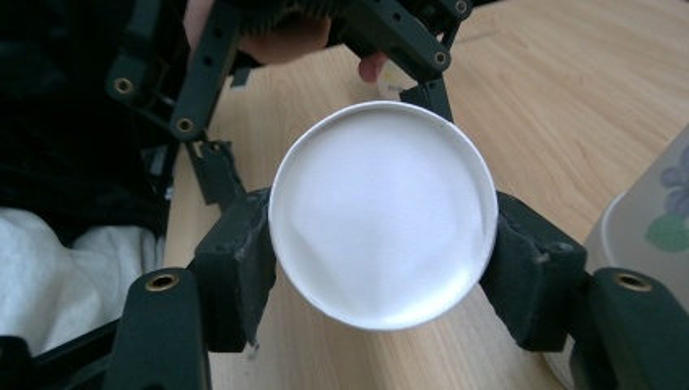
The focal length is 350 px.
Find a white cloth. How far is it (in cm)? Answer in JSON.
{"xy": [64, 283], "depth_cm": 21.0}
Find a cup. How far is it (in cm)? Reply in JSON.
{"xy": [384, 205], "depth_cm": 8.5}
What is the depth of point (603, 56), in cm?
36.3
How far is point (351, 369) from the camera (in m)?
0.205
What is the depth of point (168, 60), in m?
0.127
